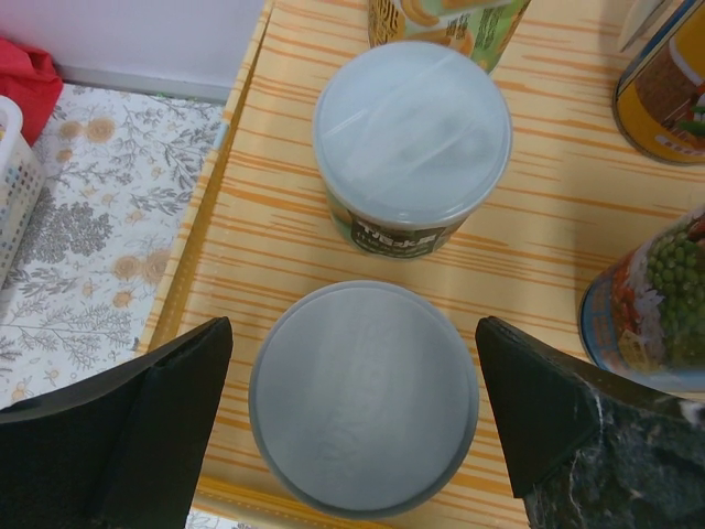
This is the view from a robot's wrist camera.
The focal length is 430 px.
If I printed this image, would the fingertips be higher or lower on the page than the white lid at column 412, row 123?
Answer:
lower
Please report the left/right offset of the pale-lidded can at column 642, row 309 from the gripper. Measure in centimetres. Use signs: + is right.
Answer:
10.0
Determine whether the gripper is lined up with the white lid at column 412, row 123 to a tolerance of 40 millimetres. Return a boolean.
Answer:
false
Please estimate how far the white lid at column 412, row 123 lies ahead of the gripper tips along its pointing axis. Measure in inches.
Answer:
1.9
